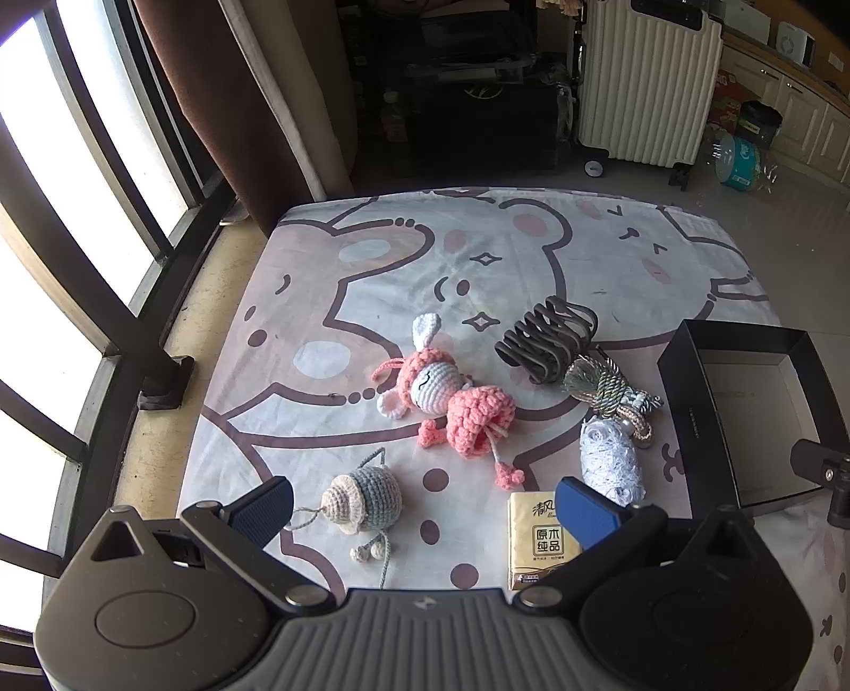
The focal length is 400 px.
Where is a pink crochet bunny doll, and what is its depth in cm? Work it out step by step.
Location: (432, 385)
Endpoints: (404, 358), (517, 486)
Apparent size = sqrt((517 - 404)^2 + (486 - 358)^2) = 171 px
Actual size ≈ 13.9 cm
Distance from the camera = focal length * actual size / apparent size = 400 * 13.9 / 171 = 32.5 cm
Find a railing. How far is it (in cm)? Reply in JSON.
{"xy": [137, 372], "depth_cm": 39.1}
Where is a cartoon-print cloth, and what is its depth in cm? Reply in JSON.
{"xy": [343, 277], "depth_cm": 45.8}
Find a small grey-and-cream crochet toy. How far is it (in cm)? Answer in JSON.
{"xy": [361, 500], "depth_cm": 26.7}
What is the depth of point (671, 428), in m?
0.318
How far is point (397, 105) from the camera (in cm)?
69.9
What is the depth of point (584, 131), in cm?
75.0
